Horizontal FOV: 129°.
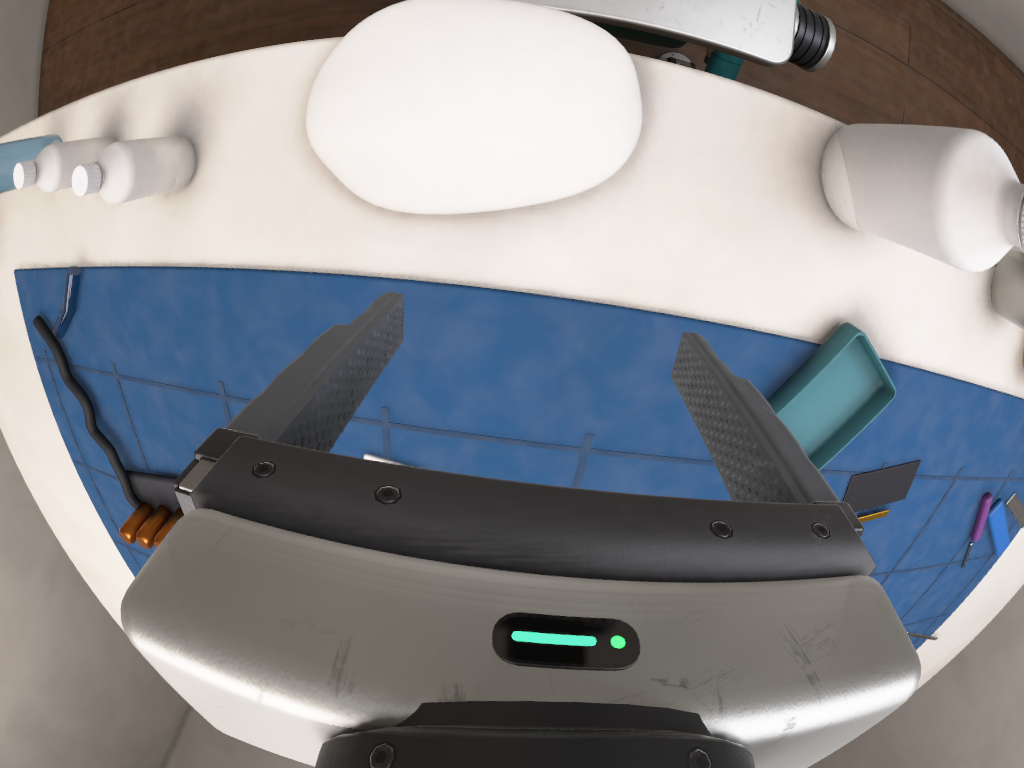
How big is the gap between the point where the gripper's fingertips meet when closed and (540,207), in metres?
0.185

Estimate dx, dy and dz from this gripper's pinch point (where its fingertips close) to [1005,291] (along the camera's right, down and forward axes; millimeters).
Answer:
(559, -85, 88)

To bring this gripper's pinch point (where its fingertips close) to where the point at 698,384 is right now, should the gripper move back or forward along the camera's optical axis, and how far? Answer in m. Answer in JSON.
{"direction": "back", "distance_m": 0.031}

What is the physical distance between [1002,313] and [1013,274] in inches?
2.22

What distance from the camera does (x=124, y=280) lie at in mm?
384

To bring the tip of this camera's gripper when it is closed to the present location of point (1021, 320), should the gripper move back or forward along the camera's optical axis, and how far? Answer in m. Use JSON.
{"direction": "forward", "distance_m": 0.073}

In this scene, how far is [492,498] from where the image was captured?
0.075 meters

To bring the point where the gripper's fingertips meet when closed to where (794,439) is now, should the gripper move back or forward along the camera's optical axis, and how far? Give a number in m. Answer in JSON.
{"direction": "back", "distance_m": 0.083}

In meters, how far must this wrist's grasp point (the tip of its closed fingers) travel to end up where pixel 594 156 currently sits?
0.172

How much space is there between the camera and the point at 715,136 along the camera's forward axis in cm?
30.7

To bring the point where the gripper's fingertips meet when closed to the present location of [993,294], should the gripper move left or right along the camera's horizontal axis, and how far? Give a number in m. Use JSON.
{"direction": "right", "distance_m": 0.564}

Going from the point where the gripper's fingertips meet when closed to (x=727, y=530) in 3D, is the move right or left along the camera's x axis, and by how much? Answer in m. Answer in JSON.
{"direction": "right", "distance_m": 0.024}

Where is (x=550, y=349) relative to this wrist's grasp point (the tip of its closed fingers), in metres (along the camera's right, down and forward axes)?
(0.020, -0.008, 0.192)

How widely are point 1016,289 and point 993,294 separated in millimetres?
42

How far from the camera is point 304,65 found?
0.293m

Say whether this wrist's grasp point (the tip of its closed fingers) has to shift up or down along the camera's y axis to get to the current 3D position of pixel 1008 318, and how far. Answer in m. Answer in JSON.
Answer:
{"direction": "up", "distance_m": 0.056}

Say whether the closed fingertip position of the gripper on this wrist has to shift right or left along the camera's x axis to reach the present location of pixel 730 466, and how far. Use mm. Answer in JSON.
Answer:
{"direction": "right", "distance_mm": 59}

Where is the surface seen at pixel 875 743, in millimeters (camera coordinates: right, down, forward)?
(2186, 2162, 1478)

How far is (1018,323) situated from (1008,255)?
0.081 m

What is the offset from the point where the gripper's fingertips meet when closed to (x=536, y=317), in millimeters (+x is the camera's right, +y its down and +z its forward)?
(7, -34, 179)
